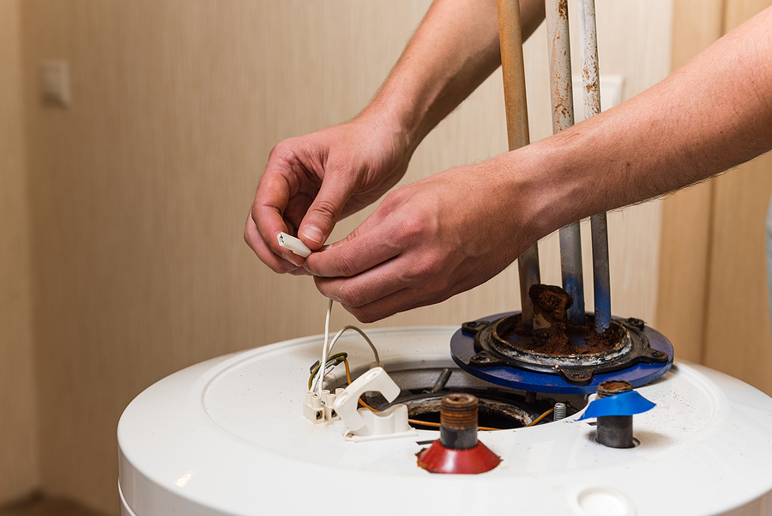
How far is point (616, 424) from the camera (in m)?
0.46
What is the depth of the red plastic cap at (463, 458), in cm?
43.7
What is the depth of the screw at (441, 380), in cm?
70.6
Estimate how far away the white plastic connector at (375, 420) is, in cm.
49.5
